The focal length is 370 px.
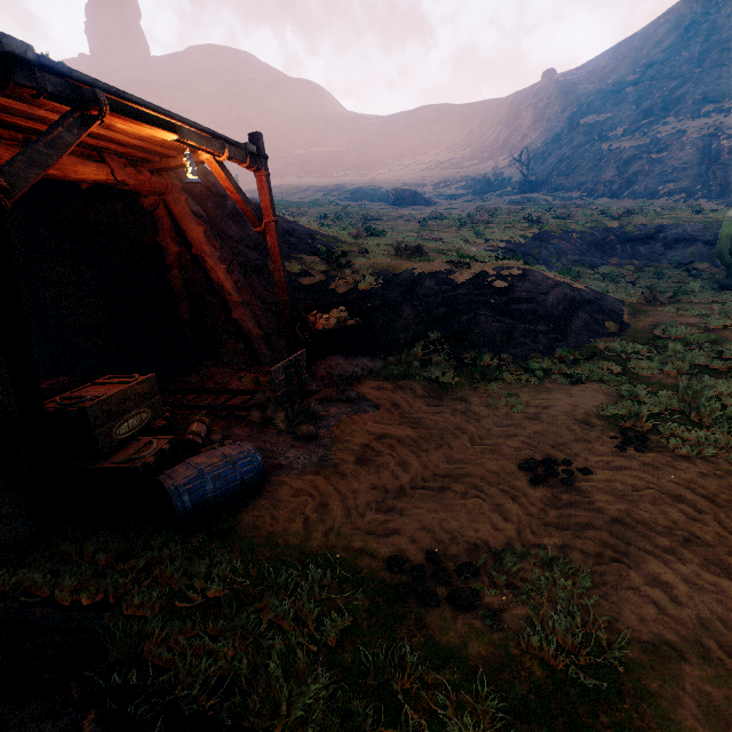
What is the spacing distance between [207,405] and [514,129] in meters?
90.9

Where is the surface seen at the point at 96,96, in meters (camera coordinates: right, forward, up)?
(-3.04, 4.14, 3.04)

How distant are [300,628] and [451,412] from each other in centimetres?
445

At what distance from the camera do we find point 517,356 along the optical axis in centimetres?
880

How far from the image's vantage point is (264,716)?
206cm

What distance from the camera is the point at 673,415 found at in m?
5.84

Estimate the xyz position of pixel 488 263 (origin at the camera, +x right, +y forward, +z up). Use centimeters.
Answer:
(367, 1094, 306)

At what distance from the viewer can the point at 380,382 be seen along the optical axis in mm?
7738

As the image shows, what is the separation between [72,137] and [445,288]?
25.7ft

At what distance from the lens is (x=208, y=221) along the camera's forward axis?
918 cm

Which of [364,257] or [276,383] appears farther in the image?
[364,257]

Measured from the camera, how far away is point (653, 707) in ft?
7.43

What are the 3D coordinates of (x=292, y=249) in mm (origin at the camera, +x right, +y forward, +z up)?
(-2423, 12023, 3814)

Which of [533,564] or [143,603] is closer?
[143,603]

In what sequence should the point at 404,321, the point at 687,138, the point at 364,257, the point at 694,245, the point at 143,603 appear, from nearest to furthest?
the point at 143,603, the point at 404,321, the point at 364,257, the point at 694,245, the point at 687,138

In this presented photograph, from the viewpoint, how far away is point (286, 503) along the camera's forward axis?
4234mm

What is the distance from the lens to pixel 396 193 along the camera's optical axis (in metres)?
50.8

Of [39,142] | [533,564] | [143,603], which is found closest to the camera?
[143,603]

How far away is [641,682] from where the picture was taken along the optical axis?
2.40 m

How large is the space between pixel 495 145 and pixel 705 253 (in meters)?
70.2

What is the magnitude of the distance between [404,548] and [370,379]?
460cm

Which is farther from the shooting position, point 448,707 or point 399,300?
point 399,300

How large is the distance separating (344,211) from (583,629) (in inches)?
1594
